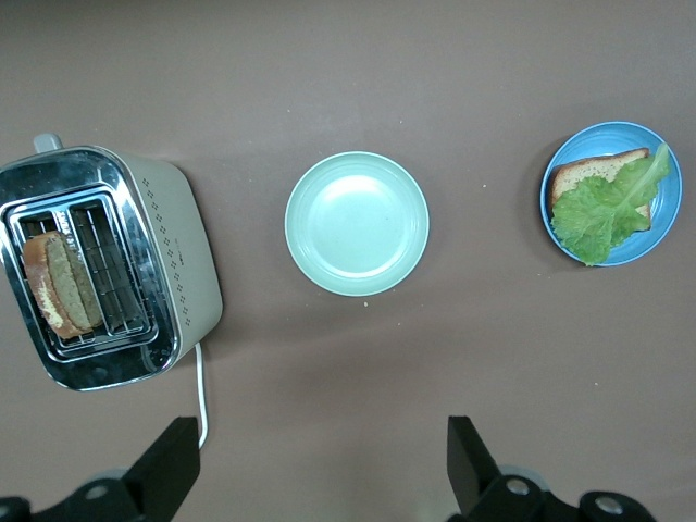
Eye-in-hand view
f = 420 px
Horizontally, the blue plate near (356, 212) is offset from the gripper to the right.
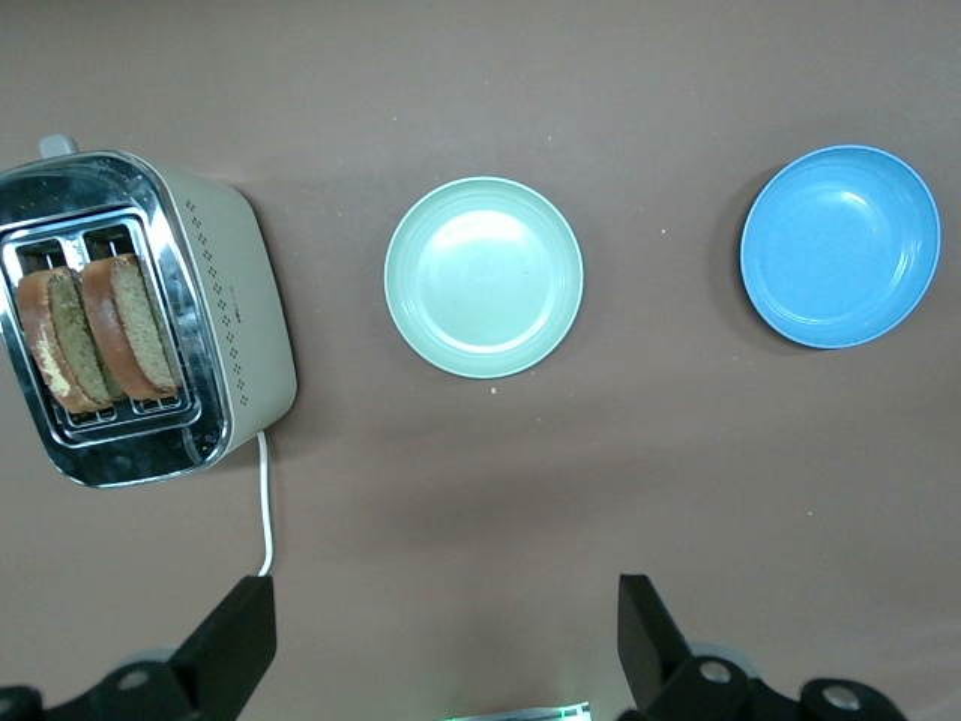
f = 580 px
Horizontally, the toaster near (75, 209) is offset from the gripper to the left.
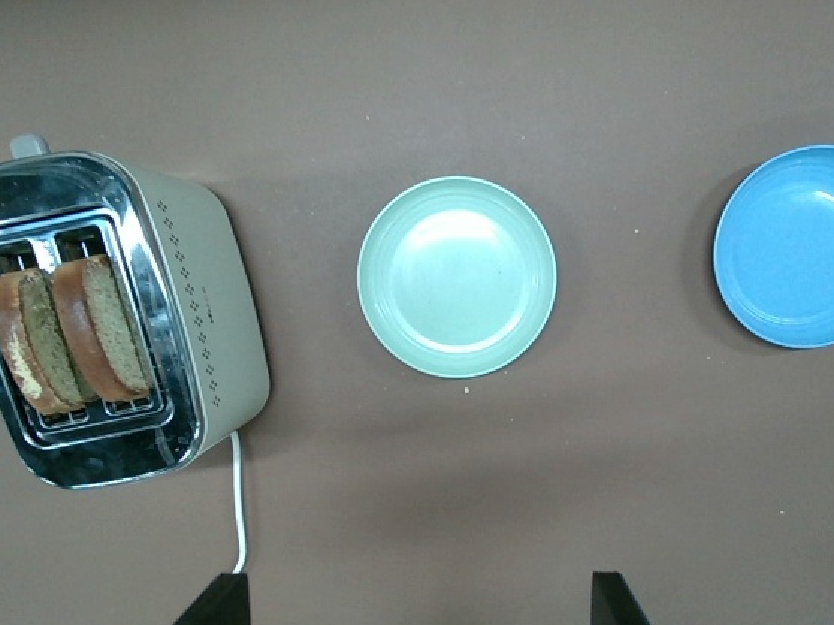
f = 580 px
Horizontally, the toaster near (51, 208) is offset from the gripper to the left.
